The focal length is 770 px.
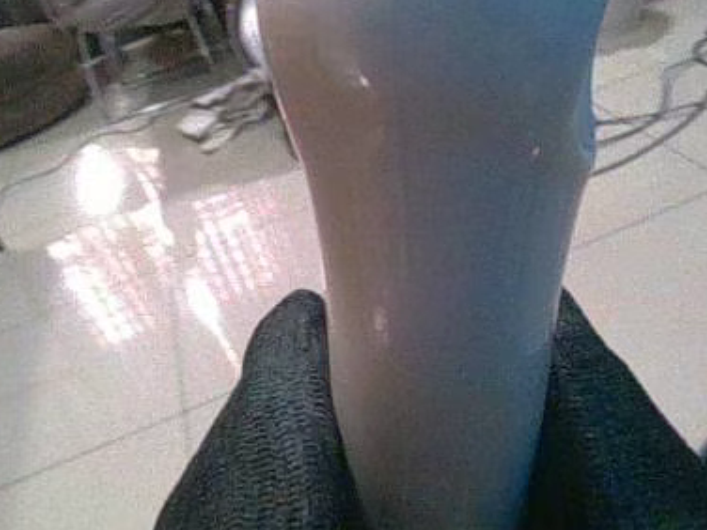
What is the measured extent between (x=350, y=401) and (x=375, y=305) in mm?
10

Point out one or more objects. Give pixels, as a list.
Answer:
- broom handle (433, 200)

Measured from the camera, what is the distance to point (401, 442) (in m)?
0.063

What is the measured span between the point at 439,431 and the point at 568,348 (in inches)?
0.70

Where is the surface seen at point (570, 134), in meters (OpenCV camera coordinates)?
(0.017, -0.010, 0.058)

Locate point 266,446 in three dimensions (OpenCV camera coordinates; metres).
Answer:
(-0.007, 0.015, 0.062)

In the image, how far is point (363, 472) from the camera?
6.6cm

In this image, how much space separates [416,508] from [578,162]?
32 millimetres

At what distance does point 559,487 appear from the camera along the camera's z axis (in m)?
0.065

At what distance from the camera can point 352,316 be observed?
6.1 cm

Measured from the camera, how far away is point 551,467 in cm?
6.6

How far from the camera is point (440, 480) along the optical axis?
0.064 meters

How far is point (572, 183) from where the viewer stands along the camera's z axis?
0.059 m

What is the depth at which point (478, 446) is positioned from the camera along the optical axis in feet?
0.205
